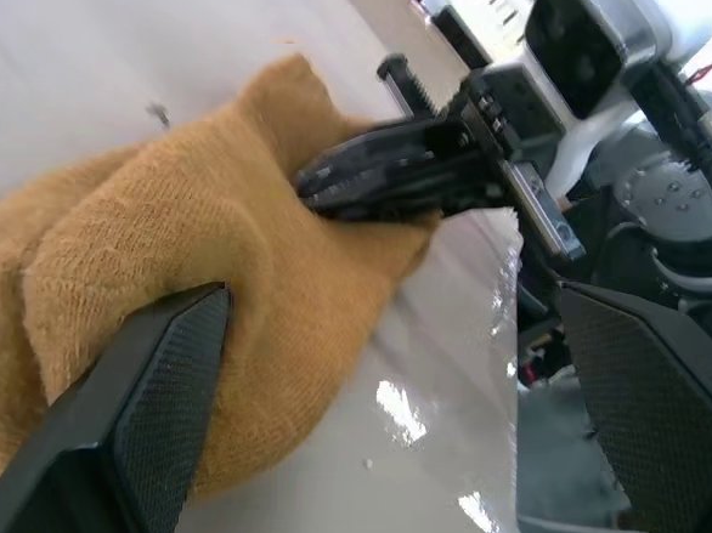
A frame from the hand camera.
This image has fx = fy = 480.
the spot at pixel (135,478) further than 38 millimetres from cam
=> Yes.
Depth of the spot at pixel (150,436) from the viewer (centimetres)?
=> 6.4 centimetres.
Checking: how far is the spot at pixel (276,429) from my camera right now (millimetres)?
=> 100 millimetres.
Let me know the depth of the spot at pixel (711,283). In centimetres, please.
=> 27.2 centimetres.
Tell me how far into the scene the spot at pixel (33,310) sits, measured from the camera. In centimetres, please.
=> 7.1 centimetres.
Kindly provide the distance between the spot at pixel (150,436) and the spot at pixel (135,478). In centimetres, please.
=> 0.6 centimetres.
